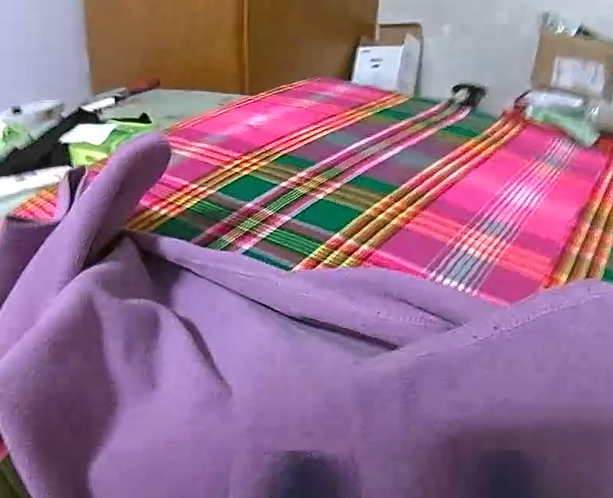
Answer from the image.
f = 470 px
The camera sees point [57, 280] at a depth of 7.4 inches.
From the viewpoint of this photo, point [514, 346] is 4.7 inches away.
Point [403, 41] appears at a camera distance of 50.3 inches.
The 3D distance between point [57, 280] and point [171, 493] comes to 4.3 inches.
